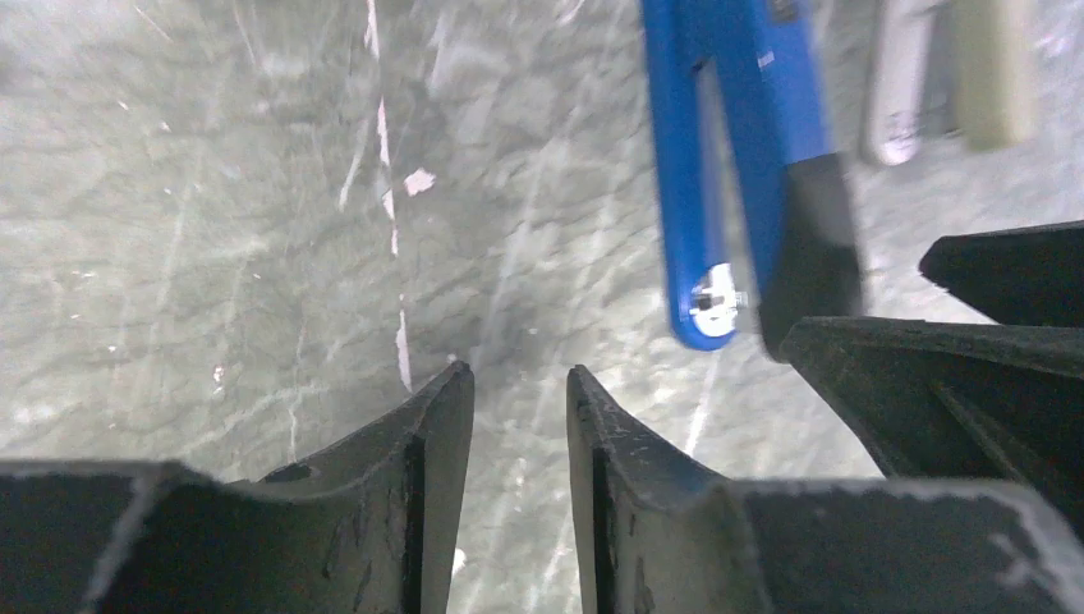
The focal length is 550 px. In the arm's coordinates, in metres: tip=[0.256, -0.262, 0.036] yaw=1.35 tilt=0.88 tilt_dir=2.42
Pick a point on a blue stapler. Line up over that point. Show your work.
Blue stapler: pixel (739, 39)
Where the gripper would land: (473, 352)
Error right in the image ≈ 0.066 m
Error up in the image ≈ 0.094 m
Image right, in the arm's axes = (cos(yaw), sin(yaw)) = (cos(1.35), sin(1.35)) = (0.219, 0.976)
Image up, in the arm's axes = (-sin(yaw), cos(yaw)) = (-0.976, 0.219)
Move = error right × image right + error up × image up = 0.066 × (0.219, 0.976) + 0.094 × (-0.976, 0.219) = (-0.077, 0.085) m
Goal = tip + move = (0.256, -0.262) + (-0.077, 0.085) = (0.179, -0.177) m
Distance to move = √((-0.077)² + 0.085²) = 0.115 m
Lined up before moving (within 0.02 m)? 0.115 ≥ 0.02, so no
